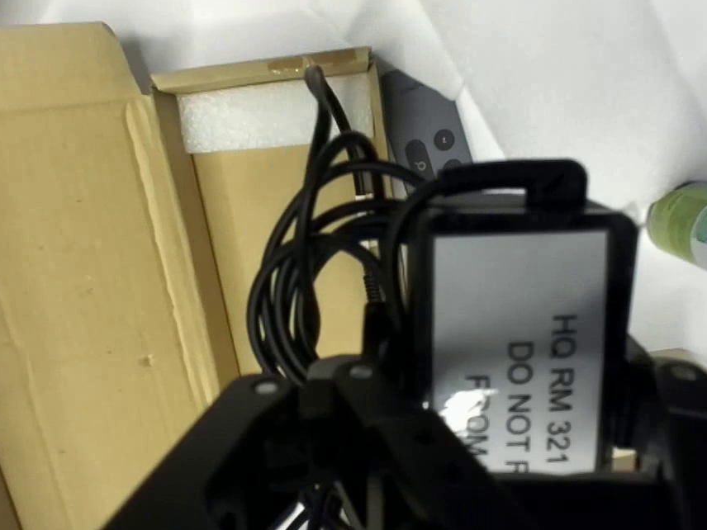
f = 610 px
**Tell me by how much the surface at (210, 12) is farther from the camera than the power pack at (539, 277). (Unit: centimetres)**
23.3 cm

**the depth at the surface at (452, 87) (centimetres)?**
36.8 cm

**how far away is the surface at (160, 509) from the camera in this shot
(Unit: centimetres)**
8.7 cm

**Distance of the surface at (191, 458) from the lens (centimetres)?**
9.7 cm

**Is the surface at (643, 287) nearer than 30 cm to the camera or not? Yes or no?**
no

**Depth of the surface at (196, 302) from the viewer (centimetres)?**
35.9 cm

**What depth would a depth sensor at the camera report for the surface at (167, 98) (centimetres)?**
34.9 cm

